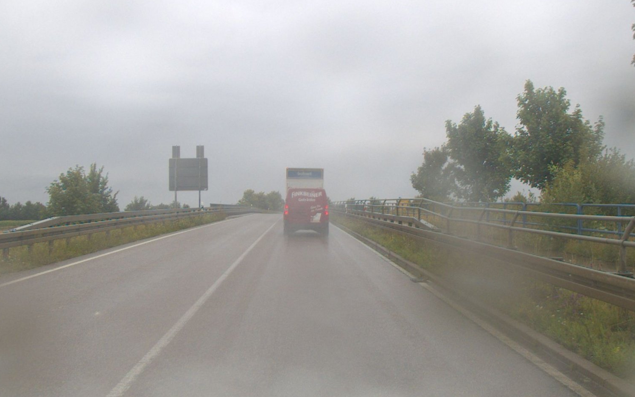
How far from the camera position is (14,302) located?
9532mm

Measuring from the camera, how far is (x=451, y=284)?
38.4ft

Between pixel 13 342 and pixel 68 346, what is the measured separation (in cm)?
69

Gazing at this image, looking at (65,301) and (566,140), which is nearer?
(65,301)

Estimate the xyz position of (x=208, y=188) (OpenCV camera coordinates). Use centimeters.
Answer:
(-840, -72, 5296)

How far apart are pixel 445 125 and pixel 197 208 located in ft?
55.3

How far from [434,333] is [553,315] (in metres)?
1.36

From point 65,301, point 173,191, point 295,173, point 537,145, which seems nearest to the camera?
point 65,301

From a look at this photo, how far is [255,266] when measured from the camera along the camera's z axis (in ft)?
49.7

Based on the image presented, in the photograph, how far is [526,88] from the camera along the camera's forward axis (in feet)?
90.6

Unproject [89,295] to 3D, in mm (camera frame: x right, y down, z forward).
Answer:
(-3478, 1413, 10424)

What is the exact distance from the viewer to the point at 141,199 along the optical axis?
59.2m

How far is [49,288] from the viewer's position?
436 inches

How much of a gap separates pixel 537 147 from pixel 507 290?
57.8 feet

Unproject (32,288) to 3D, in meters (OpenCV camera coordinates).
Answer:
(-4.60, 1.39, 11.01)

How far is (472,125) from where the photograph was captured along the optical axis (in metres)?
38.6

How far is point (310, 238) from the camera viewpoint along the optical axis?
88.2 ft

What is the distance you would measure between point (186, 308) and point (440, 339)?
3515 mm

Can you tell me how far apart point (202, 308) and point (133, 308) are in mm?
931

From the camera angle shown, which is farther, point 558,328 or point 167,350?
point 558,328

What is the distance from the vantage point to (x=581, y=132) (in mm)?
26517

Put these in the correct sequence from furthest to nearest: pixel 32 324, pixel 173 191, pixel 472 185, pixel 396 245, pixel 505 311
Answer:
1. pixel 173 191
2. pixel 472 185
3. pixel 396 245
4. pixel 505 311
5. pixel 32 324

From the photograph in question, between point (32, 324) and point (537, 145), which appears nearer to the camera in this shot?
point (32, 324)
